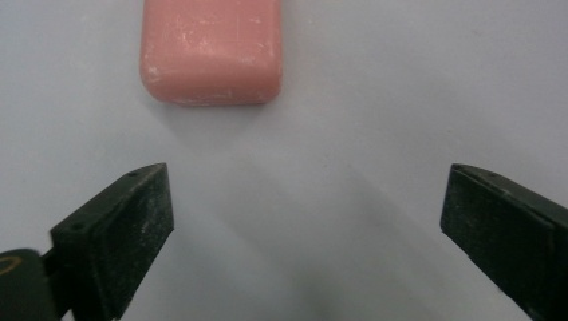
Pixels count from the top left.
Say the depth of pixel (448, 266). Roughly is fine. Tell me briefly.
Depth: 0.12 meters.
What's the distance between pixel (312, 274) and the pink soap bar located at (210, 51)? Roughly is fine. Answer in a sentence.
The distance is about 0.09 meters.
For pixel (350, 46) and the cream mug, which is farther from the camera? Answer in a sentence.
This image doesn't seem to have a cream mug in it.
